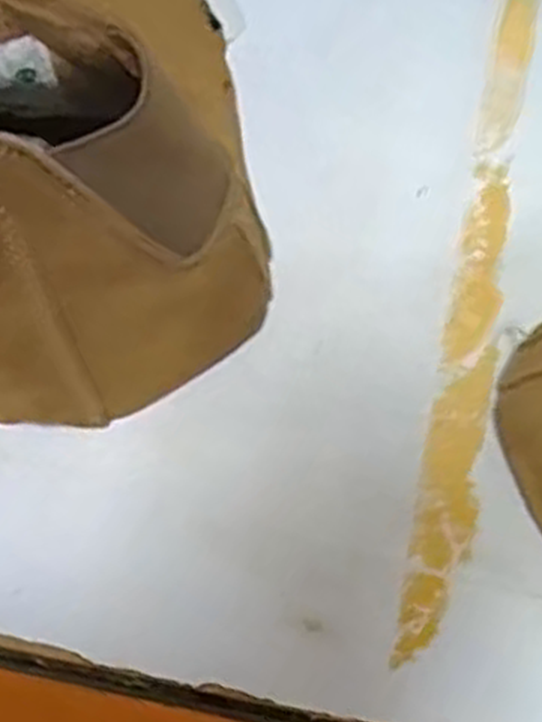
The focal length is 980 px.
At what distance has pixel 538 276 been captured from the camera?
368 millimetres

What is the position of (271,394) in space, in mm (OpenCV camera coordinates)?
(0, 12, 346)

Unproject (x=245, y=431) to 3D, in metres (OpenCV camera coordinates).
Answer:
(-0.009, 0.025, 0.340)

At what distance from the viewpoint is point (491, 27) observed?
0.41 metres

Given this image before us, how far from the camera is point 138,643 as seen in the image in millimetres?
311

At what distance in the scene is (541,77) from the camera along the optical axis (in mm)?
403

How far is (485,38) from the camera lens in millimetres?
410

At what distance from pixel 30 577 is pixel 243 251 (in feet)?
0.42

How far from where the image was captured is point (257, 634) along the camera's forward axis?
31.4cm

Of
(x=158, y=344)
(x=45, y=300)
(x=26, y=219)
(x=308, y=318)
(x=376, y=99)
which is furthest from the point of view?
(x=376, y=99)

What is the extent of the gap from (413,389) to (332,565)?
0.07m

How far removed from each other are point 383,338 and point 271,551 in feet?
0.29

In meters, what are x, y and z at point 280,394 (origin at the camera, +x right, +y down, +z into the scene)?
(0.003, 0.012, 0.347)

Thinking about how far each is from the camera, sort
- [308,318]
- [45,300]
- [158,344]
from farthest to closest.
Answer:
[308,318], [158,344], [45,300]

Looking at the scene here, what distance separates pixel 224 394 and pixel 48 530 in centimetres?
7.7

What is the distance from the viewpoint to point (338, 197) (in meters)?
0.38

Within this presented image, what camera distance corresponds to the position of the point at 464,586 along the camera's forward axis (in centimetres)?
32.6

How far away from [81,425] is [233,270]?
0.241 ft

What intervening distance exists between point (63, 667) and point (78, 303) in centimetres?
12.2

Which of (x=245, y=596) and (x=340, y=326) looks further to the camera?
(x=340, y=326)

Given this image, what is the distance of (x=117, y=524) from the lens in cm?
32.5

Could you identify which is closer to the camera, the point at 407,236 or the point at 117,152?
the point at 117,152

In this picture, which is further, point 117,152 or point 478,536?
point 478,536
